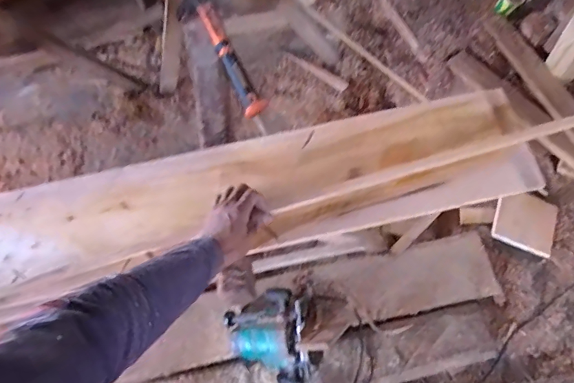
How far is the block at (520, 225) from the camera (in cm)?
141.1
